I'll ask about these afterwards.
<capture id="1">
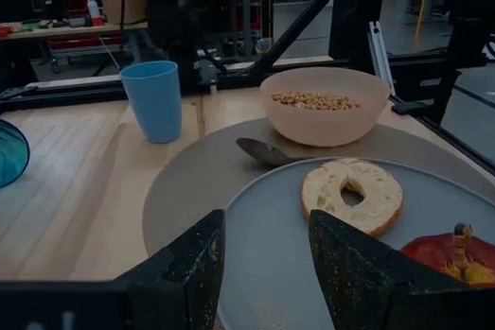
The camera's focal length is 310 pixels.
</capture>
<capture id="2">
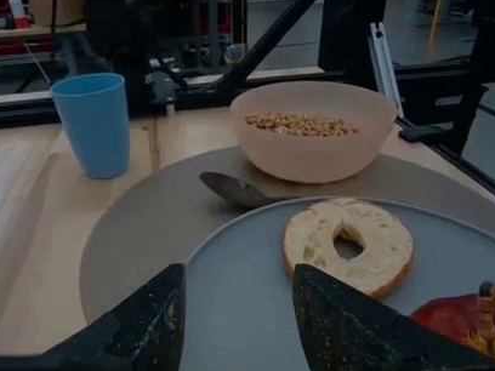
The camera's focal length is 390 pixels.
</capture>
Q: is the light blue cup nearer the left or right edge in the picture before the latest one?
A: left
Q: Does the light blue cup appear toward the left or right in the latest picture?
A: left
